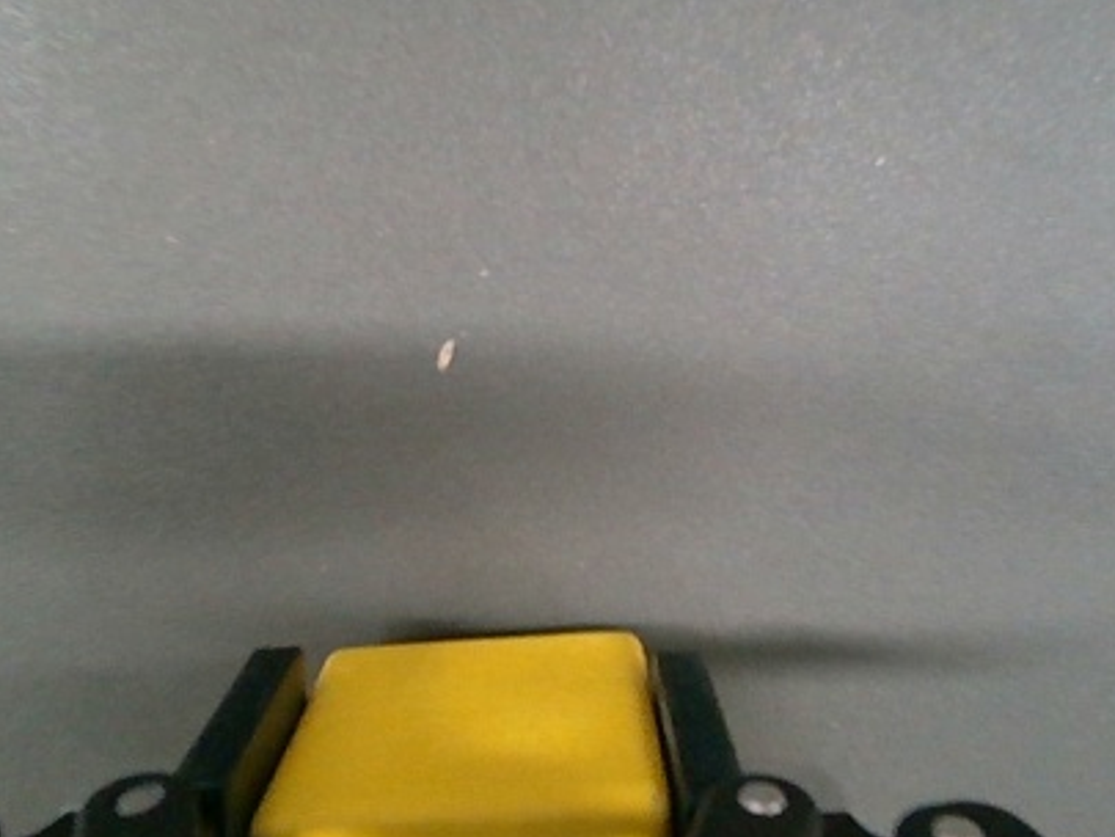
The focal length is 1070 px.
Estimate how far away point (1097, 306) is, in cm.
17.1
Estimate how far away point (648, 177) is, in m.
0.169
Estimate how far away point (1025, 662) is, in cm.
17.9
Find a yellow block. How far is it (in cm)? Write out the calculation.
Location: (466, 813)
Endpoints: (257, 816), (667, 816)
Apparent size = 667 - 257 = 410 px
Actual size ≈ 4.7 cm
Depth = focal length · actual size / apparent size = 1070 · 4.7 / 410 = 12.3 cm
